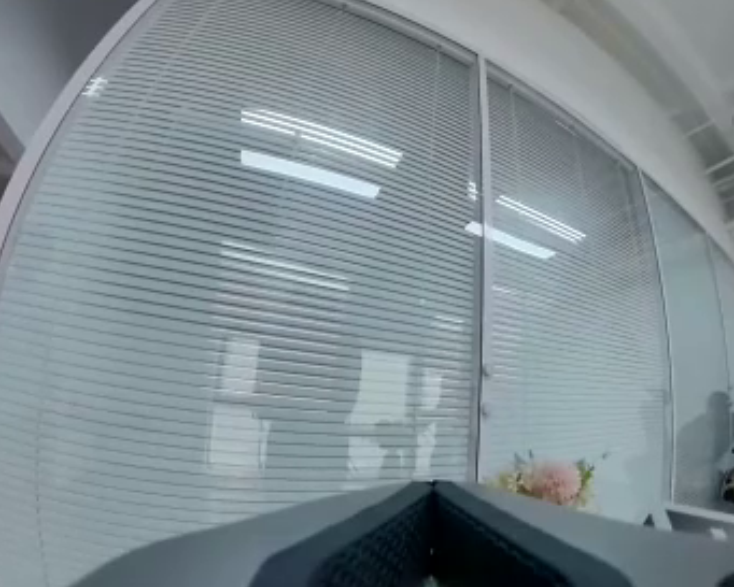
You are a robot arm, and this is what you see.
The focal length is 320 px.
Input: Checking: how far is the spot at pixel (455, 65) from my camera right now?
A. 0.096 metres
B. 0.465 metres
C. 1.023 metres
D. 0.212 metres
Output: C
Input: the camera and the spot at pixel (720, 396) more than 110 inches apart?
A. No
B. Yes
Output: A
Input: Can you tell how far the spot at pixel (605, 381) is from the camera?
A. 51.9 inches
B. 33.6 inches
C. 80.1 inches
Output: B
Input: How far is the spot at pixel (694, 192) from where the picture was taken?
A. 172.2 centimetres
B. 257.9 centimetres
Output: A
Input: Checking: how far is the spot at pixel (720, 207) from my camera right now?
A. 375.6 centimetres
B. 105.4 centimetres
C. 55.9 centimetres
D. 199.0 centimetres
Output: D
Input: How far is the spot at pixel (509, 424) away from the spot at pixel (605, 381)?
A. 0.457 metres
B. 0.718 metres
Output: A
